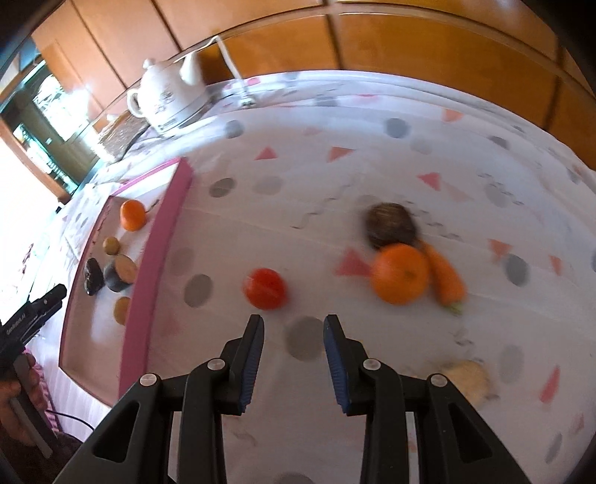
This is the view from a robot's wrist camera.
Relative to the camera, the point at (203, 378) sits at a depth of 6.7 cm.
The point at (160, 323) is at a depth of 17.9 cm.
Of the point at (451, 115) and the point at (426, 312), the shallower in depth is the point at (426, 312).
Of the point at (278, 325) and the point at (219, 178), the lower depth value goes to the point at (278, 325).
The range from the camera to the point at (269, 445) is 11.6 cm.
